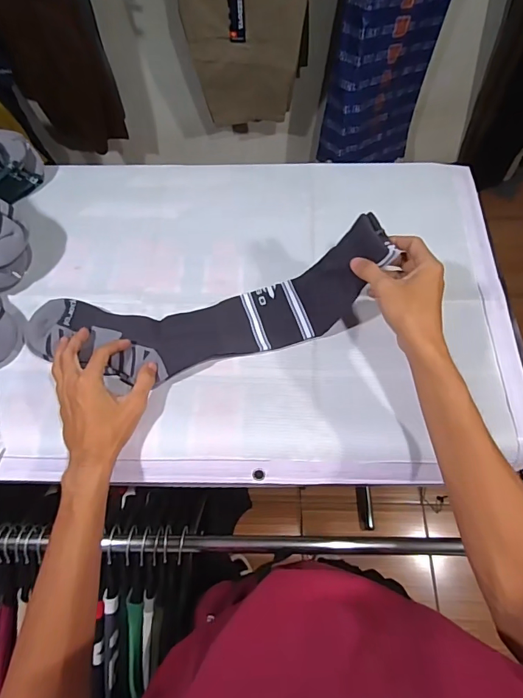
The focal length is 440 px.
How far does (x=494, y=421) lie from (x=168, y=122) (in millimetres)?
1541

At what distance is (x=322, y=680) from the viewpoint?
0.984 ft

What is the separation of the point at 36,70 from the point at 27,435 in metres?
1.159

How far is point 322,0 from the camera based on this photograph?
1.324m

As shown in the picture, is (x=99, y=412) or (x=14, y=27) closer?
(x=99, y=412)

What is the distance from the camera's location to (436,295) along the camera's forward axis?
456 millimetres

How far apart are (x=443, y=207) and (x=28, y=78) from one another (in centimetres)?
126.6

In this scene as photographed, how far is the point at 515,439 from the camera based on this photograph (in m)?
0.511

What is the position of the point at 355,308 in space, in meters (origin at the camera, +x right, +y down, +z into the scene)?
(0.127, -0.055, 0.583)

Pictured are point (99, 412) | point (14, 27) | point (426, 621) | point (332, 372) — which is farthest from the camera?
point (14, 27)

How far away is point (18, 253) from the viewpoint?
0.574m

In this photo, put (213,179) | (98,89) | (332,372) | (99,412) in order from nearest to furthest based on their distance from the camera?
(99,412)
(332,372)
(213,179)
(98,89)

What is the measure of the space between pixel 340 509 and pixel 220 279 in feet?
3.475

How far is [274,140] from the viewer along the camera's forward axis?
169.2cm

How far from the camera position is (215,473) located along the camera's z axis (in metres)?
0.519

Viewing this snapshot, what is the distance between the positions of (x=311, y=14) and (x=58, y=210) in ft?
3.997

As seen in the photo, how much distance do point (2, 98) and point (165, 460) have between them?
1440mm

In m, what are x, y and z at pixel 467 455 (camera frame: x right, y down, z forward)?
(0.194, 0.099, 0.419)

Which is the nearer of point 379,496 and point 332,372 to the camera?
point 332,372

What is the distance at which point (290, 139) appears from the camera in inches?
66.71

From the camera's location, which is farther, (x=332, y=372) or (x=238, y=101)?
(x=238, y=101)

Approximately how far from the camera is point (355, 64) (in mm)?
1247

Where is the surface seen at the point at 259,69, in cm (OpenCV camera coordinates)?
(-0.8, -85.7, 126.4)
